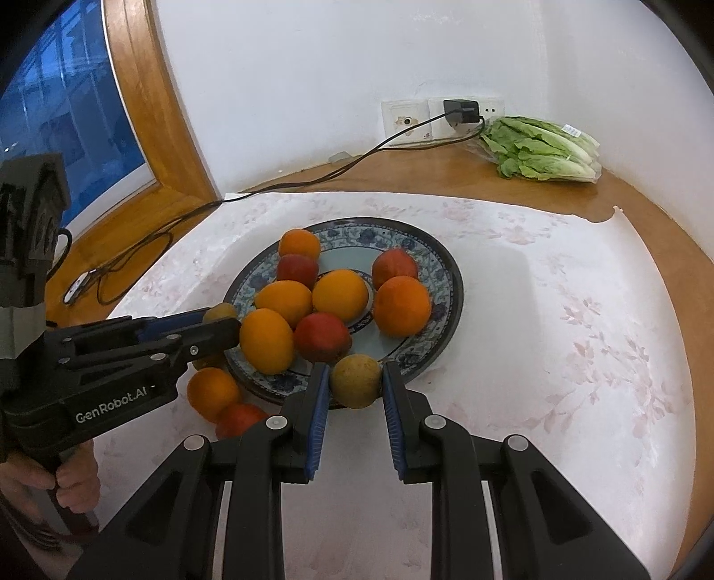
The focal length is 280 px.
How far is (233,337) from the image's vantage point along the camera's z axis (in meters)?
0.15

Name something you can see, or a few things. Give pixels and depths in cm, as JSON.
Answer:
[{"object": "bagged lettuce", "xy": [541, 150], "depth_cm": 28.5}, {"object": "red fruit", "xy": [239, 420], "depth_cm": 12.1}, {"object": "blue-patterned plate", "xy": [442, 272], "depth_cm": 18.7}]

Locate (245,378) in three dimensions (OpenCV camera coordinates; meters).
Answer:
(-0.068, 0.047, 0.151)

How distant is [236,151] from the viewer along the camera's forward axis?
399 mm

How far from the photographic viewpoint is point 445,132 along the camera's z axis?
44.1 centimetres

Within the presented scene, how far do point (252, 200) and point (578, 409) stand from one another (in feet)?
1.50

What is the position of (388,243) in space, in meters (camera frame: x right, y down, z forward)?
(0.026, -0.048, 0.229)

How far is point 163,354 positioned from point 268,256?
15.3cm

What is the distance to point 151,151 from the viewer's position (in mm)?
328

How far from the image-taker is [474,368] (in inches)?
5.81

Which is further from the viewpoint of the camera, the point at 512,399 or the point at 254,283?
the point at 254,283

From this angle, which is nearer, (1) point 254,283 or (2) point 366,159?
(1) point 254,283

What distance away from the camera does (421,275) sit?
19.8 cm

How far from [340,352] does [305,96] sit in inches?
17.23

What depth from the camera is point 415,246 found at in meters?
0.21

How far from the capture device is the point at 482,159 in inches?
14.71

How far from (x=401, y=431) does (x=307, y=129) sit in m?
0.48

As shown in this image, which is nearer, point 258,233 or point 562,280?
point 562,280
